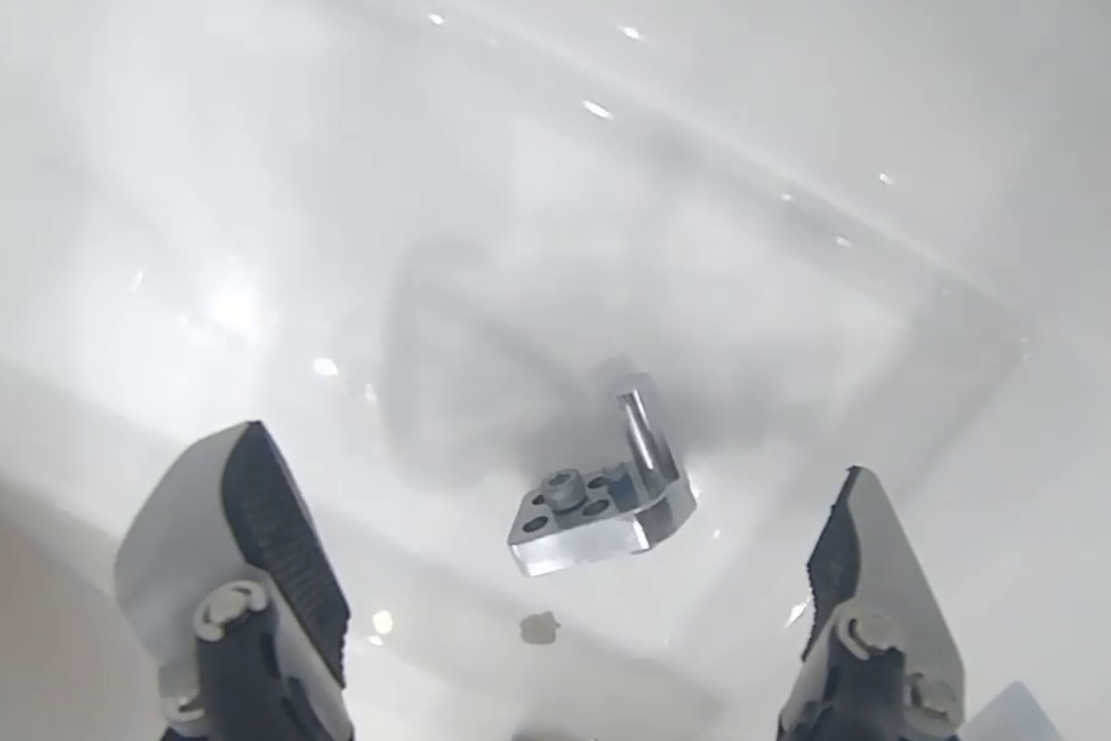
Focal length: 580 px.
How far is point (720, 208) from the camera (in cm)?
11.8
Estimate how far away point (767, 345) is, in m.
0.13
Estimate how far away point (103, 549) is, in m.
0.18
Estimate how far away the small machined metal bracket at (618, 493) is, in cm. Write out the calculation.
True size ≈ 4.4 cm
Edge pixels: (546, 574), (667, 440)
Size in the image = √((667 − 546)² + (574 − 440)²) = 181 px
Distance from the camera = focal length × true size / size in the image = 580 × 4.4 / 181 = 14.1 cm
